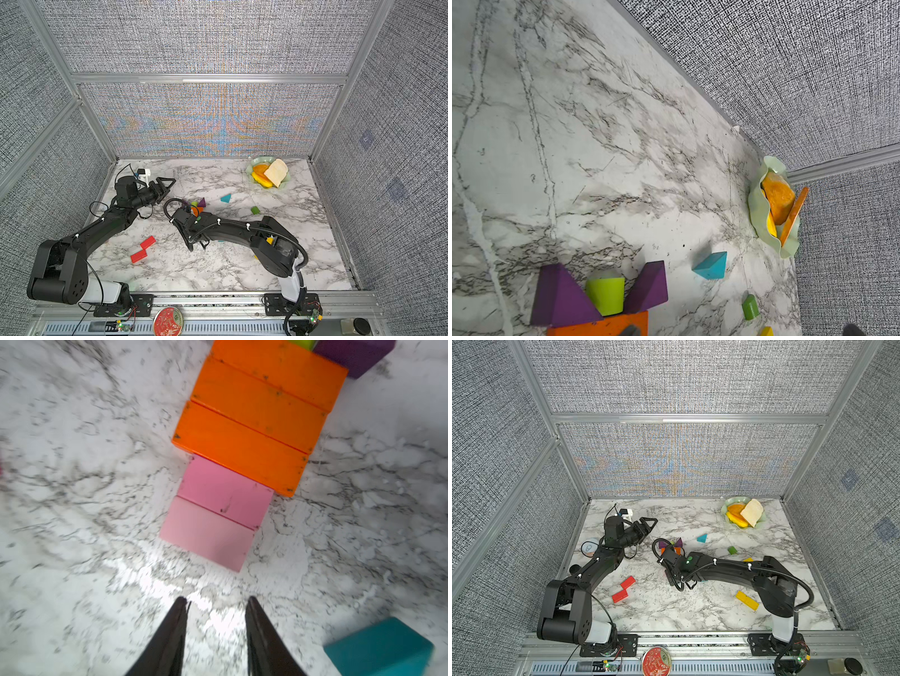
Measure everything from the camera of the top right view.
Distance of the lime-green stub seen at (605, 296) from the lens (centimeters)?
It's about 23.6 centimeters away.
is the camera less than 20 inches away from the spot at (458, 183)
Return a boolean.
True
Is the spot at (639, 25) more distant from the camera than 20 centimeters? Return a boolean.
True
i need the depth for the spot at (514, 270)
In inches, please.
It's roughly 8.3 inches from the lens.
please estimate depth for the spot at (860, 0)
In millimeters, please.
344 millimeters or so.
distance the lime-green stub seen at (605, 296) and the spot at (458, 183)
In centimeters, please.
About 12.7 centimeters, straight-line.
